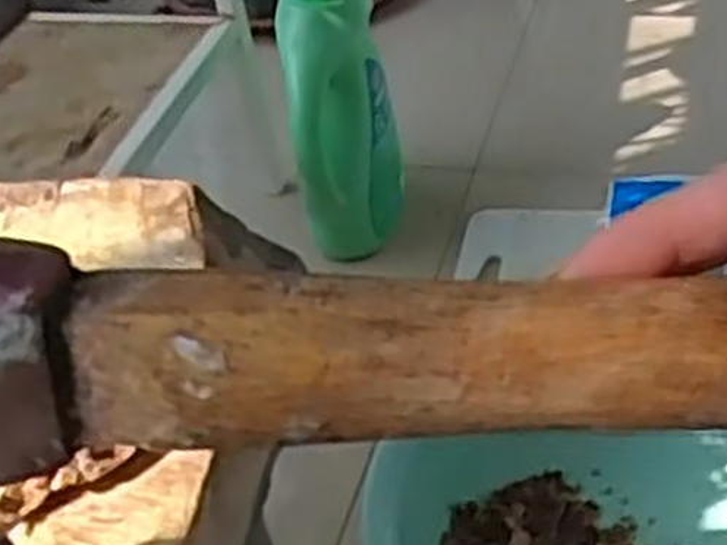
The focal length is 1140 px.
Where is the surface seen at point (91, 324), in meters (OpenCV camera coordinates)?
(-0.038, 0.007, 0.186)

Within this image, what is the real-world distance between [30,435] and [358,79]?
939 mm

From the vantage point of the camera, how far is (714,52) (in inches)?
53.90

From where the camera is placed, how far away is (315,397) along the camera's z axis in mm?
188

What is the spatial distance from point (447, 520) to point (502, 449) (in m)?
0.076

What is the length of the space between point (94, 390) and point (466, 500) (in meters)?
0.731

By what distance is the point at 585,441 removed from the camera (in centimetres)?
92.0

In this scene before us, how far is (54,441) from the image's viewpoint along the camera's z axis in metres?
0.196

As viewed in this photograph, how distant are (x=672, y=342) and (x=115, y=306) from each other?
86 millimetres

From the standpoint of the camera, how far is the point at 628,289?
18.6 centimetres

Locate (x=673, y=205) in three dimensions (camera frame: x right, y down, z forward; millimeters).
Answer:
(54, -11, 194)

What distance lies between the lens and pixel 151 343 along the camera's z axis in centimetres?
18.5

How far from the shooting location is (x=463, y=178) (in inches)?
49.84

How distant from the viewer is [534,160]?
1.263 m

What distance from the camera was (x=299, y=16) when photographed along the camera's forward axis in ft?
3.482

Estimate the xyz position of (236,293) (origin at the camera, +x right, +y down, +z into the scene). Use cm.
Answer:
(-1.8, 0.3, 18.7)
